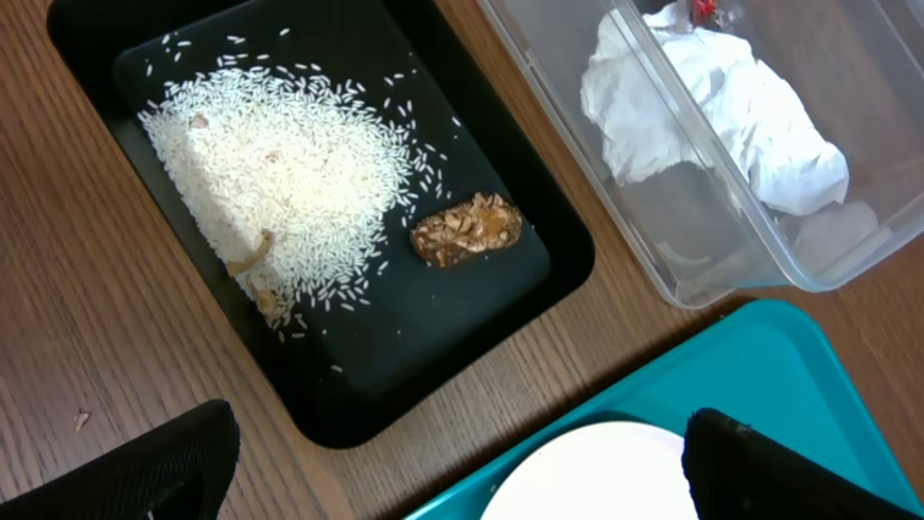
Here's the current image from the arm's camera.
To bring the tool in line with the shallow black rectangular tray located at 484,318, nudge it right.
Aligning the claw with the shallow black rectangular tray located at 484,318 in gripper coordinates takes 0.013 metres right and 0.084 metres down.
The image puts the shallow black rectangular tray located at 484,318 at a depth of 0.286 metres.
